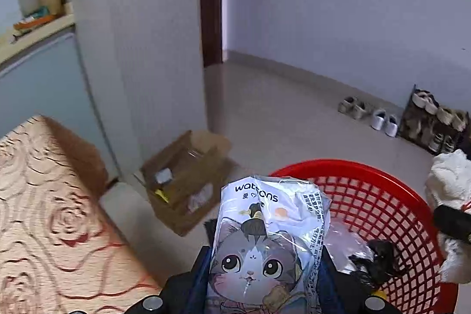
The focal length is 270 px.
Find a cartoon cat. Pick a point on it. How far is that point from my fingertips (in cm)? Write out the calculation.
Where the fingertips would meet: pixel (260, 258), depth ~ 13.1 cm
Cartoon cat: pixel (255, 267), depth ~ 9.8 cm
Forward = object depth - fingertip depth = 9.8 - 13.1 = -3.3 cm
Right of the fingertips ~ -0.2 cm
Down from the fingertips ~ -0.5 cm
Total distance = sqrt(forward**2 + right**2 + down**2) = sqrt((-3.3)**2 + (-0.2)**2 + (-0.5)**2) = 3.3 cm
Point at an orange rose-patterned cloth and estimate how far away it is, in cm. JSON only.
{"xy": [42, 187], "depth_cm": 21.3}
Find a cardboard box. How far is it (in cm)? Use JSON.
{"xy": [197, 160], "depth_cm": 87.7}
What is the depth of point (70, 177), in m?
0.224
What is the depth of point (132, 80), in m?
0.636
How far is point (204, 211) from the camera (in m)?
0.999
